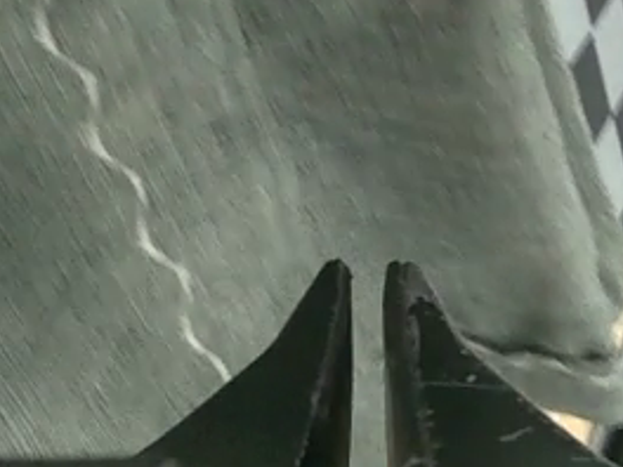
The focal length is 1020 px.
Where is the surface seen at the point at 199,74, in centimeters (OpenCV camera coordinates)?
(-2.2, -3.2, 20.5)

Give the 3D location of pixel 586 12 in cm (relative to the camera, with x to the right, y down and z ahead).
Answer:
(9.8, -7.8, 35.1)

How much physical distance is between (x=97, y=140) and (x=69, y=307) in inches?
1.21

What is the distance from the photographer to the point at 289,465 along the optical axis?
0.079 meters

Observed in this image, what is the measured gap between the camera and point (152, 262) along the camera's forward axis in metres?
0.203

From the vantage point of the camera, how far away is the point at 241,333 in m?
0.227

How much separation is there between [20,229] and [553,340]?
0.145 metres

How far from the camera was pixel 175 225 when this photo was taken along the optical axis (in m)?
0.207

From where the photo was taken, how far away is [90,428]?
0.638 feet

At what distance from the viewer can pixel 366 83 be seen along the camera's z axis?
8.46 inches

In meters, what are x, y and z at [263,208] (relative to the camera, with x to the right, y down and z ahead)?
(-0.010, -0.006, 0.226)

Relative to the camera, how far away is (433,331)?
0.115 m

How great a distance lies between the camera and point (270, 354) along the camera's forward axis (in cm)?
10.8

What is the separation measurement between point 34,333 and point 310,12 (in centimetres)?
8.1

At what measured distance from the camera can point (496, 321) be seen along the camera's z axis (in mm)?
261
